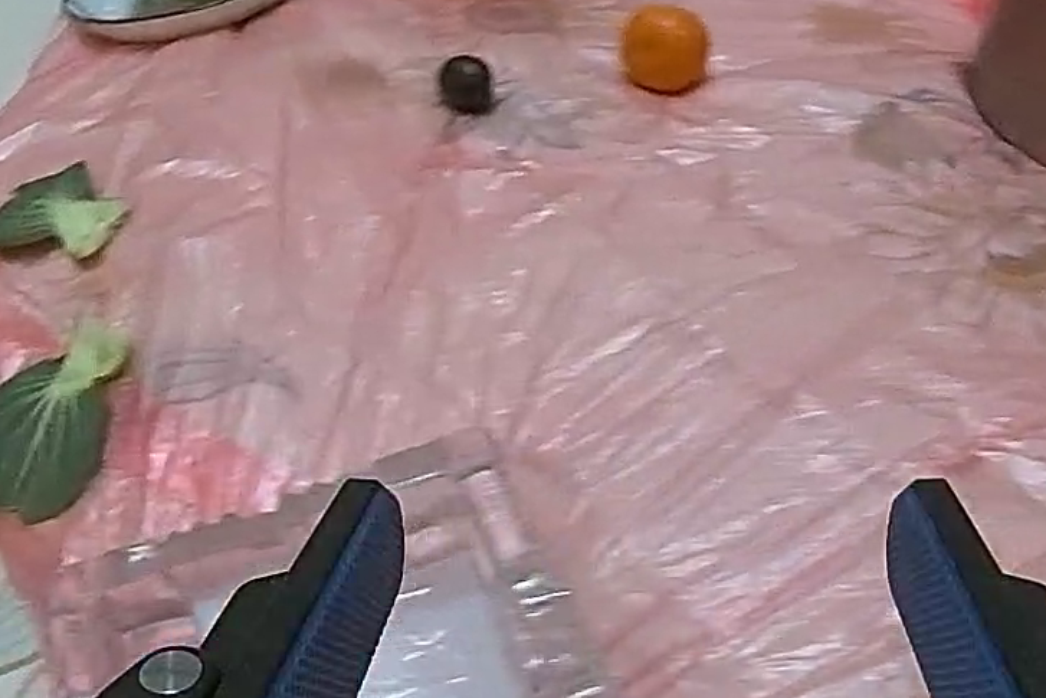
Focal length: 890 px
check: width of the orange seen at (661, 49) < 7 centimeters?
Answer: yep
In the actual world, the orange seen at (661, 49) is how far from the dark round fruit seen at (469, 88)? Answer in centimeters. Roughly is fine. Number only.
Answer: 9
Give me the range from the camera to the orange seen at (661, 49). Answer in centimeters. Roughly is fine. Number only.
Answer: 42
